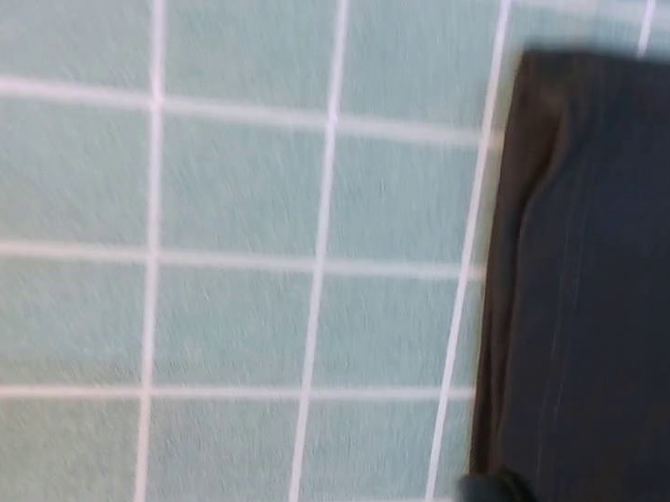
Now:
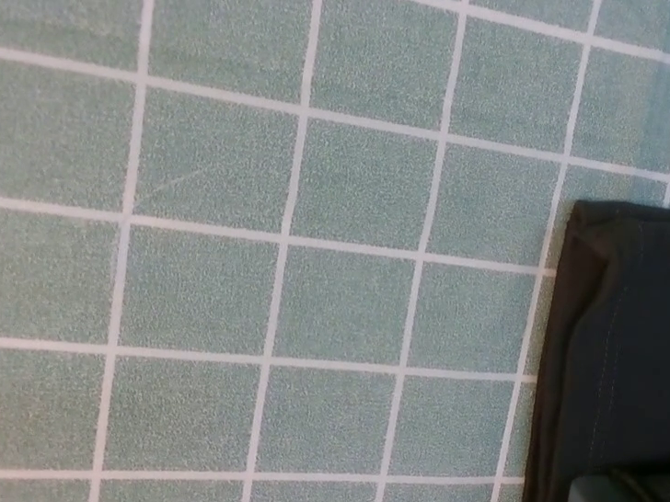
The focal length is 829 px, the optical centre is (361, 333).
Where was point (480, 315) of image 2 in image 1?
[413, 195]
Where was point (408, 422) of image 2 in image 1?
[333, 323]
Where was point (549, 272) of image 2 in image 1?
[495, 138]
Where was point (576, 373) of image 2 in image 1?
[535, 260]
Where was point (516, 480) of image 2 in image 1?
[466, 392]
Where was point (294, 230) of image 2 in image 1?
[166, 88]
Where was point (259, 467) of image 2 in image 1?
[156, 381]
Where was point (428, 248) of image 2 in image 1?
[339, 109]
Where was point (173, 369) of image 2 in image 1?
[38, 266]
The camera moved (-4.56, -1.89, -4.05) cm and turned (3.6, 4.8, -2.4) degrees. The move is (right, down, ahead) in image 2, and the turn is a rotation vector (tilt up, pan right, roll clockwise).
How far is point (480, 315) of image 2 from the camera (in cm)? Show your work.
Match in image 1: (413, 195)
Lens distortion: small
With the camera's turn undone = (413, 195) rotated by (-3.6, -4.8, 2.4) degrees = (348, 249)
Shift in x = 348 - 480 = -132 px
Pixels from centre = 348 - 361 = -13 px
Depth = (focal length * move right - pixels from centre * move ahead) / shift = (829 * (-4.56) - (-13) * (-4.05)) / (-132) = (-3780.24 - 52.65) / (-132) = -3832.89 / (-132) = 29.0 cm
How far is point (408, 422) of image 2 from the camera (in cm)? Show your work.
Match in image 1: (333, 323)
Lens distortion: small
With the camera's turn undone = (333, 323) rotated by (-3.6, -4.8, 2.4) degrees = (262, 373)
Shift in x = 262 - 408 = -146 px
Pixels from centre = 262 - 361 = -99 px
Depth = (focal length * move right - pixels from centre * move ahead) / shift = (829 * (-4.56) - (-99) * (-4.05)) / (-146) = (-3780.24 - 400.95) / (-146) = -4181.19 / (-146) = 28.6 cm
